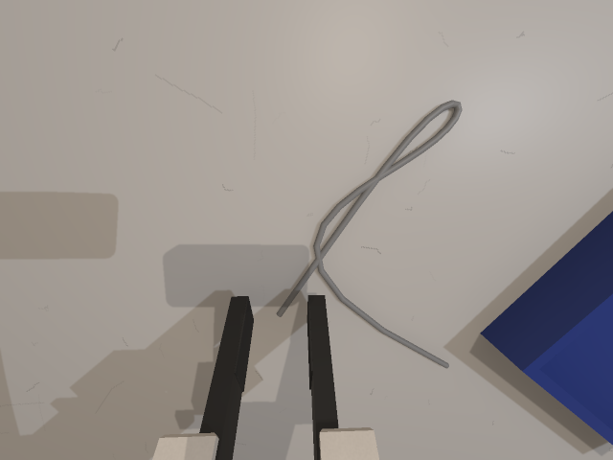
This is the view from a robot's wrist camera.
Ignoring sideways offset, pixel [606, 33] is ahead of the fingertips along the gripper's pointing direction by 69 millimeters.
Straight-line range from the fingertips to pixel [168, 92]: 117 millimeters.
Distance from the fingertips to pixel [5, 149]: 149 millimeters.
